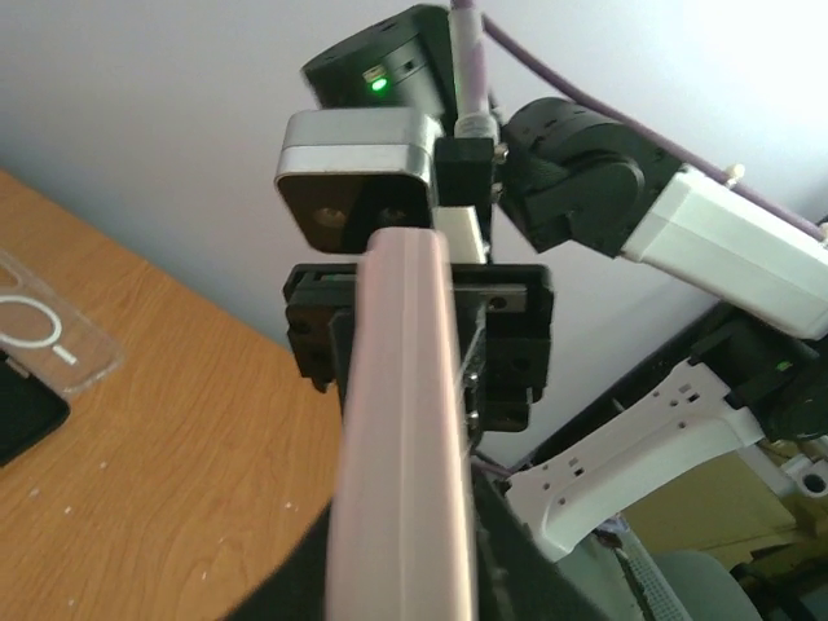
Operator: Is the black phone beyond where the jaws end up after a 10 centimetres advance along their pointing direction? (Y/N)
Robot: Y.
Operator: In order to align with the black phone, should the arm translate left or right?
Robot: Left, that's it.
